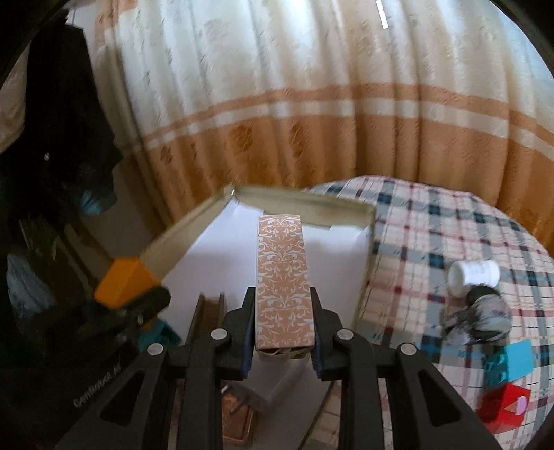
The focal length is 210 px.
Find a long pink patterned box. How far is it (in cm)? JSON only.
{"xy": [283, 300], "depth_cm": 9.1}
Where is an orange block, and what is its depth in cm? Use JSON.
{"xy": [127, 278], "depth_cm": 11.4}
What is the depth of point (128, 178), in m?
0.929
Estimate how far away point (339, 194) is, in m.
0.318
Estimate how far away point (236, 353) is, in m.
0.070
